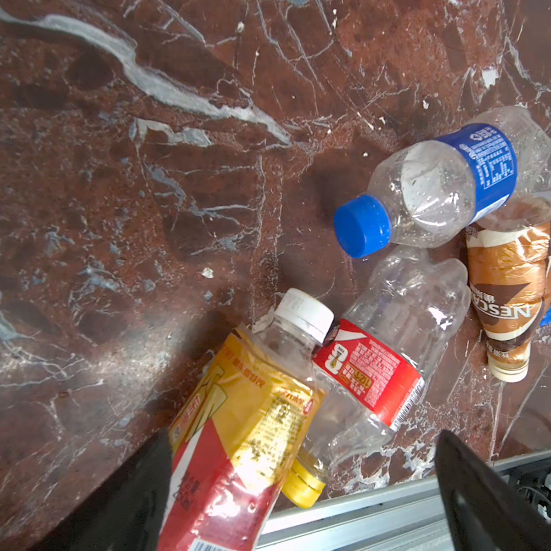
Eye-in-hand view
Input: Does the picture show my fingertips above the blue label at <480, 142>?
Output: No.
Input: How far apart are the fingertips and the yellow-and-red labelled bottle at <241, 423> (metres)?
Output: The yellow-and-red labelled bottle at <241, 423> is 0.05 metres away.
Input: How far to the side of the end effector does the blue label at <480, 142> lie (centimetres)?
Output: Roughly 11 centimetres right for the blue label at <480, 142>.
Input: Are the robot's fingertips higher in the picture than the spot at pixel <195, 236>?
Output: No.
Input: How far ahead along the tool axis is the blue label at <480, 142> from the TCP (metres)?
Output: That'd be 0.13 metres.
